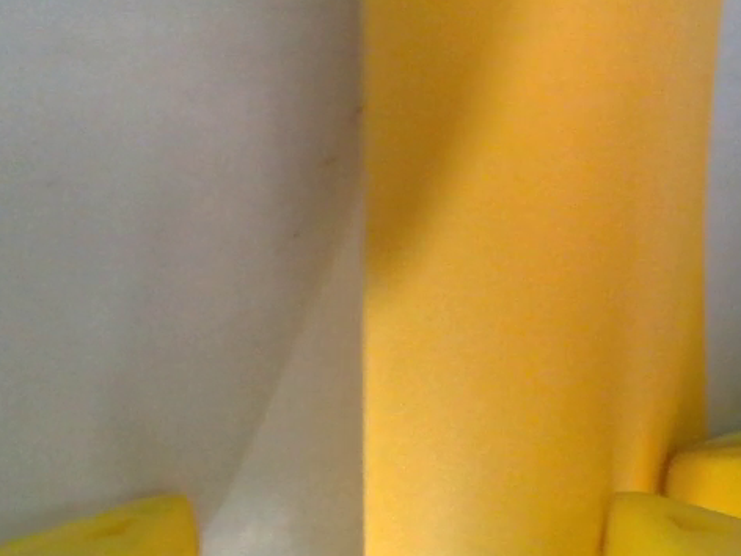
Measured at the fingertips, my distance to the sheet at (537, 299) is 48 millimetres.
